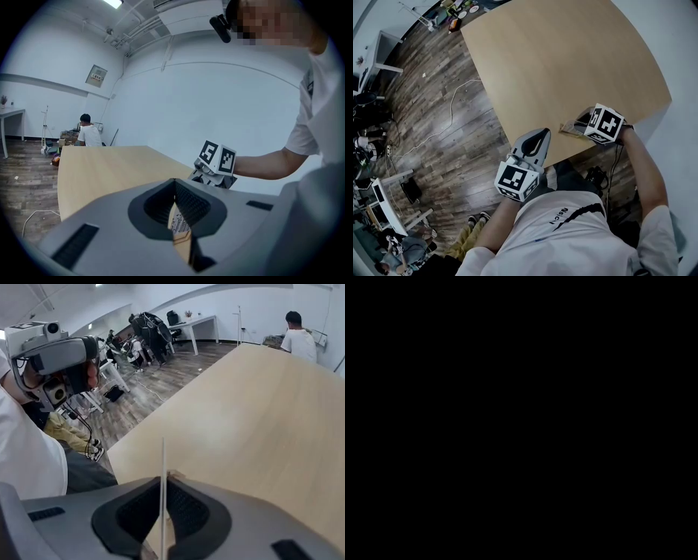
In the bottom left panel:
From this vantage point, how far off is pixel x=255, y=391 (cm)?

35.5

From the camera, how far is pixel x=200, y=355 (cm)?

240.5

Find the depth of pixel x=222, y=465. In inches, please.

9.9

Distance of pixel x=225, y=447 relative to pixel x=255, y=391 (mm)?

255

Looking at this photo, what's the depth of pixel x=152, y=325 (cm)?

195.4

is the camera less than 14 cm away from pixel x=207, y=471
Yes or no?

no

